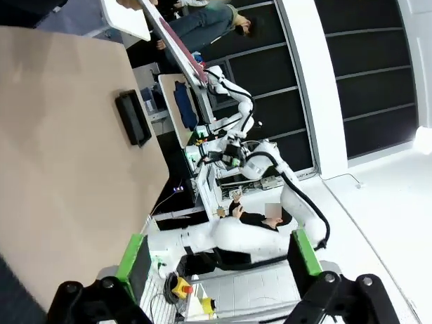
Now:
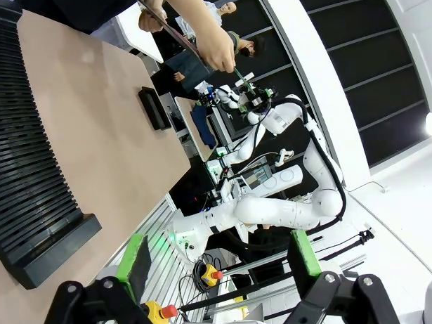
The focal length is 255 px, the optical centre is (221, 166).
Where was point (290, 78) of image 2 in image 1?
[282, 56]
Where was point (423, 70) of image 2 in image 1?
[419, 75]
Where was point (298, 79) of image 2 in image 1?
[290, 58]
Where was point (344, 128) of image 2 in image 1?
[329, 117]
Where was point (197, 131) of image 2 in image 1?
[179, 113]
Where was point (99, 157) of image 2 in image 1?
[65, 226]
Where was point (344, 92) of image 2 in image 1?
[335, 80]
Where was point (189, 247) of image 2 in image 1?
[161, 264]
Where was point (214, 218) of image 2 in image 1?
[190, 238]
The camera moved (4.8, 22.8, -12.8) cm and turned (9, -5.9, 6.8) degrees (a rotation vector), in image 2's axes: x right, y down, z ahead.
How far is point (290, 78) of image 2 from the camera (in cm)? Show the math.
Same point in image 1: (282, 56)
Lens distortion: too large to triangulate
Estimated depth ≈ 465.9 cm
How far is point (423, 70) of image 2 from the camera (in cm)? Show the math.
Same point in image 1: (419, 75)
Lens distortion: too large to triangulate
Estimated depth ≈ 397.1 cm
